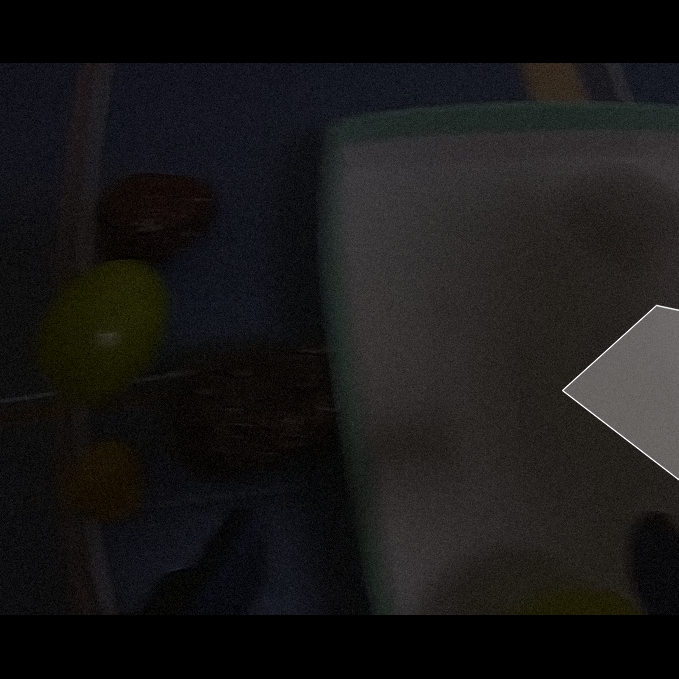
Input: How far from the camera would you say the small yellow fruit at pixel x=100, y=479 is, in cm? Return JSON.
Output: {"answer_cm": 16.0}
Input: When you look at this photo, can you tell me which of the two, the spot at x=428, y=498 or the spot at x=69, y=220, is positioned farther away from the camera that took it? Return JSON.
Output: {"answer": "spot at x=69, y=220"}
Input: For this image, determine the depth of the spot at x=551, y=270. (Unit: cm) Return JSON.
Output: {"answer_cm": 18.9}
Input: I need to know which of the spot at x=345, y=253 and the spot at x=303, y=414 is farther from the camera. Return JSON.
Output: {"answer": "spot at x=345, y=253"}
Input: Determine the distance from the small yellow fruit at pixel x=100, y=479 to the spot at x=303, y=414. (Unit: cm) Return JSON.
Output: {"answer_cm": 6.9}
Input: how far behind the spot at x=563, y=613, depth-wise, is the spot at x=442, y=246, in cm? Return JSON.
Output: {"answer_cm": 6.7}
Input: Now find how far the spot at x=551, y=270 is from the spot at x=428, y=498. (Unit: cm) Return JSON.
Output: {"answer_cm": 9.1}
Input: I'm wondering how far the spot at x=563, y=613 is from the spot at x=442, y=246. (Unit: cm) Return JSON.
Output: {"answer_cm": 12.8}
